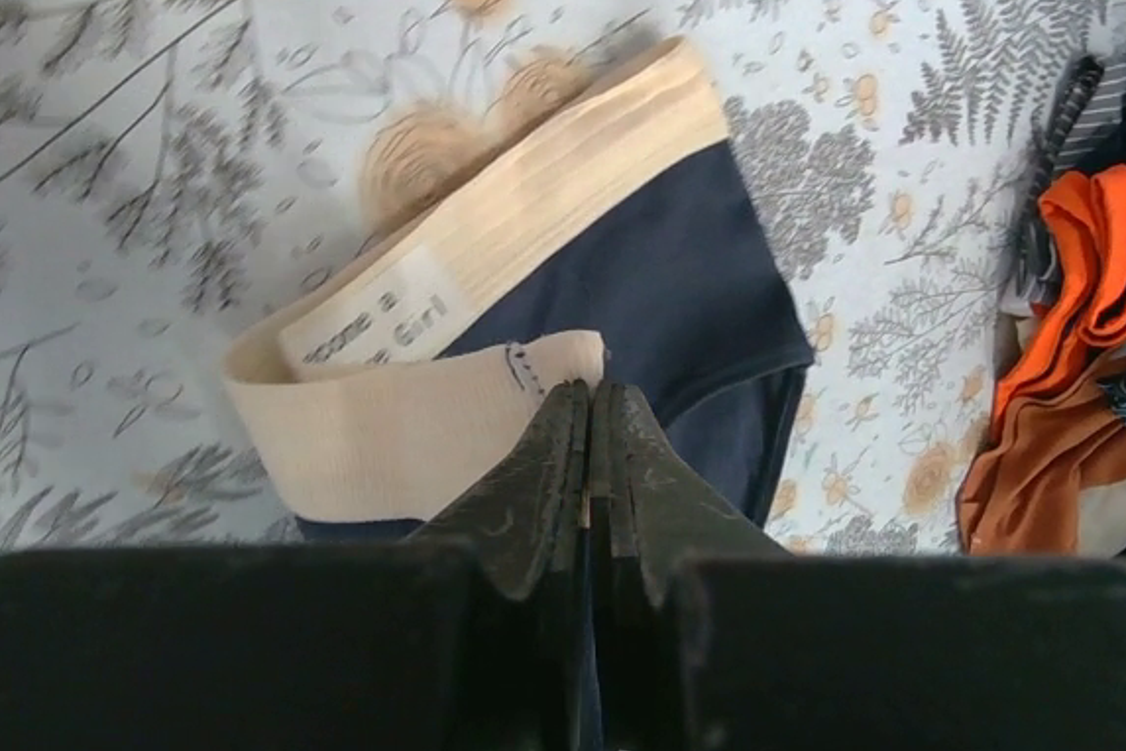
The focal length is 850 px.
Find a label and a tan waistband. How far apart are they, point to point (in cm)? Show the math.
Label: pixel (397, 319), depth: about 22.6 cm
Tan waistband: pixel (362, 417), depth: about 18.3 cm
Gap in the image plane: about 2.1 cm
Depth gap = 22.6 - 18.3 = 4.3 cm
Distance = sqrt(gap in the image plane^2 + depth gap^2) = sqrt(2.1^2 + 4.3^2) = 4.8 cm
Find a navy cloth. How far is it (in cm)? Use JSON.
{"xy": [663, 280], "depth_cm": 28.4}
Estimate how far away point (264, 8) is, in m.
0.20
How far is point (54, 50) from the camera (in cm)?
17.4
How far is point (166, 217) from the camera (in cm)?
19.6
